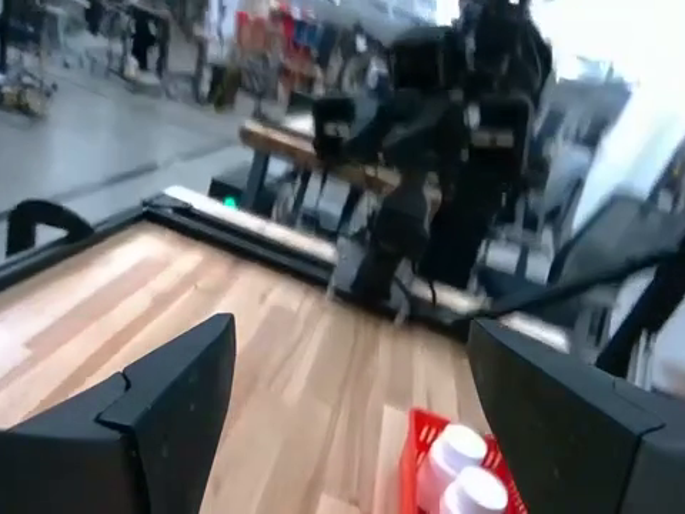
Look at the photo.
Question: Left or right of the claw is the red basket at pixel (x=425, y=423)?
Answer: right

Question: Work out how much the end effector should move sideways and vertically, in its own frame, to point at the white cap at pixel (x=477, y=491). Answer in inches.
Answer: right 4.1, down 8.3

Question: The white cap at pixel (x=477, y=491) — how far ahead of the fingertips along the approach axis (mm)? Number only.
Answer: 156

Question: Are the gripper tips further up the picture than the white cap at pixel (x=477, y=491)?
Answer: yes

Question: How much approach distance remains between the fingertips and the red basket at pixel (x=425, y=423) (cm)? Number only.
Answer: 24.1

